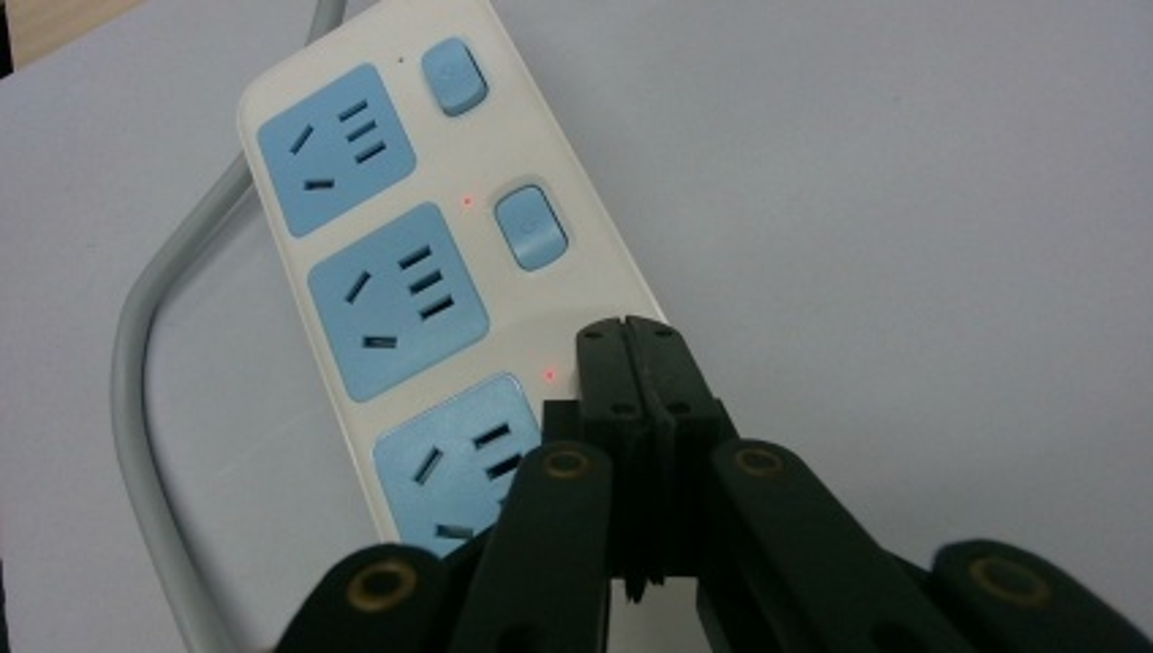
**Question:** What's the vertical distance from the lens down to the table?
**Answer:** The camera is at 5.5 inches.

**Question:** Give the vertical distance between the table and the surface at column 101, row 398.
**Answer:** It's 0.0 inches up.

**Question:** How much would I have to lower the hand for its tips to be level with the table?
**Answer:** The drop is 1.1 inches.

